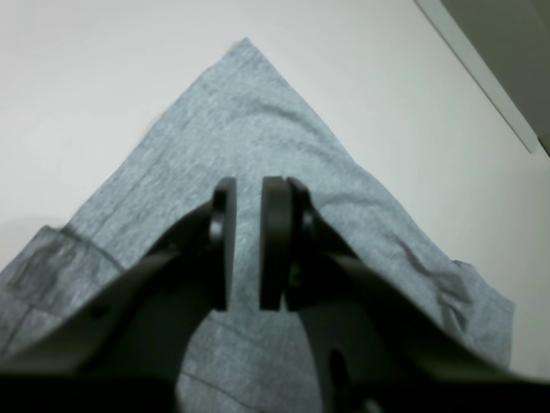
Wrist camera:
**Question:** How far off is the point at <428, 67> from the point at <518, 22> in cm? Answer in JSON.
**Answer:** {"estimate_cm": 18.9}

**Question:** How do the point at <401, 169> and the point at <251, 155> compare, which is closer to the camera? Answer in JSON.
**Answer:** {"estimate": "point at <251, 155>"}

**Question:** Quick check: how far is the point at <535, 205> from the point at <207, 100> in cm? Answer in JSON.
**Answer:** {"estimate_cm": 68.4}

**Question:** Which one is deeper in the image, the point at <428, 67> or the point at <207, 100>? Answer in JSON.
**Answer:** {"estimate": "point at <428, 67>"}

